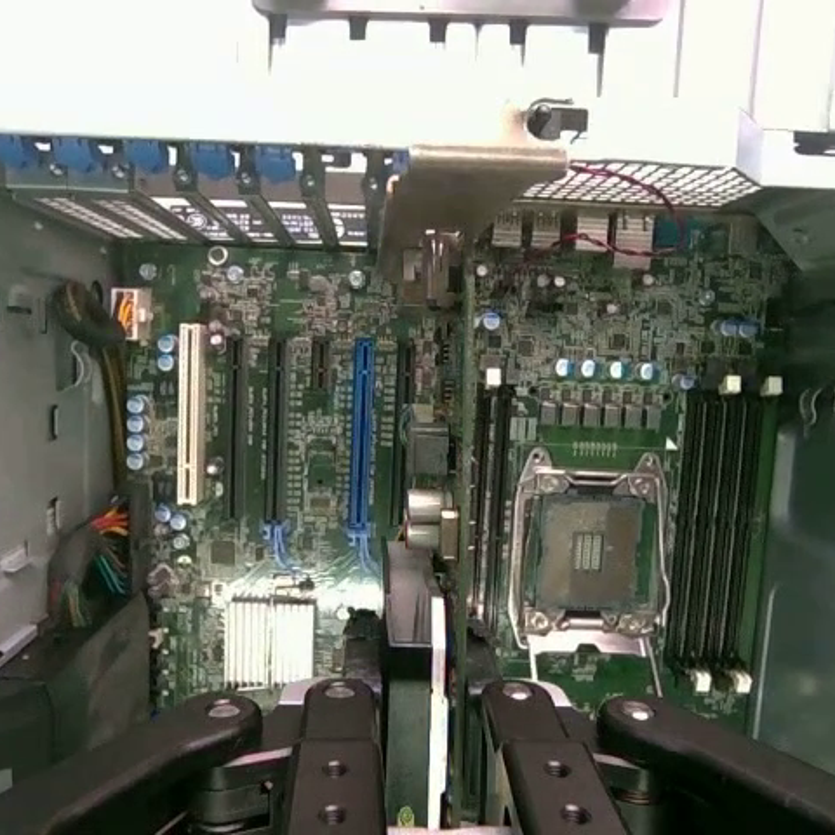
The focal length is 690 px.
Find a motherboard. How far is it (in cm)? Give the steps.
Position in the image: (571, 407)
Edge pixels: (127, 451), (770, 474)
Apparent span = sqrt((770 - 127)^2 + (474 - 451)^2) = 643 px
Physical span: about 31.8 cm
Distance from the camera = focal length * physical span / apparent span = 690 * 31.8 / 643 = 34.1 cm
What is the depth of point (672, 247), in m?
0.32
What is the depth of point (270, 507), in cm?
33.7
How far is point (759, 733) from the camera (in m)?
0.35
